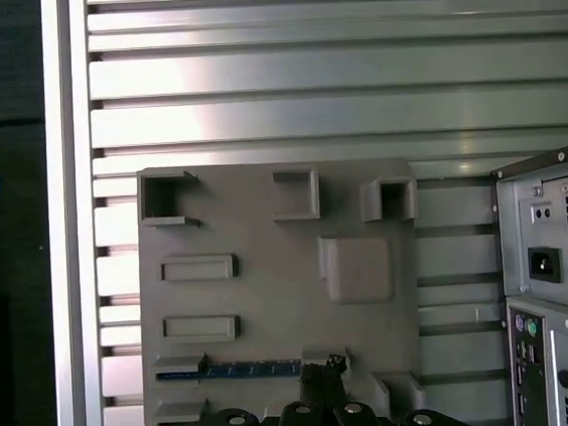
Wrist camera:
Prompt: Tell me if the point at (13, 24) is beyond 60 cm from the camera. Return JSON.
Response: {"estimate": true}

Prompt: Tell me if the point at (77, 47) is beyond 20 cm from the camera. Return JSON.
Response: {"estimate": true}

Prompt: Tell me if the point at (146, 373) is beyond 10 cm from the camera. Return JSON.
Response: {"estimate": true}

